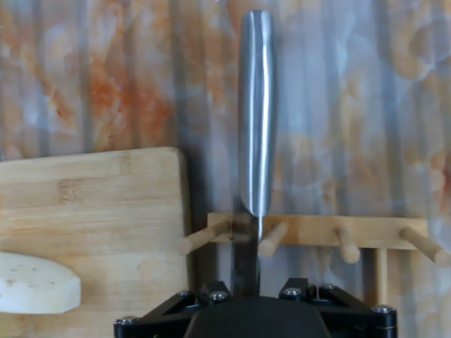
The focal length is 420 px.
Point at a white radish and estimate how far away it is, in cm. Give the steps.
Location: (16, 281)
Edge pixels: (15, 313), (23, 254)
Span in the image = √((23 - 15)² + (313 - 254)²) = 60 px
True span ≈ 4.6 cm
Depth = focal length · true span / span in the image = 420 · 4.6 / 60 = 32.2 cm
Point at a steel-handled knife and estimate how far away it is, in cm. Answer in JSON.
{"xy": [256, 112], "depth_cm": 23.8}
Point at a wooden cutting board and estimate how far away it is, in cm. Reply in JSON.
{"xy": [67, 196], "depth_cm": 33.3}
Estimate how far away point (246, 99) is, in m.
0.241
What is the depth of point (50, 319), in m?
0.331
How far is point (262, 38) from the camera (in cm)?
24.0
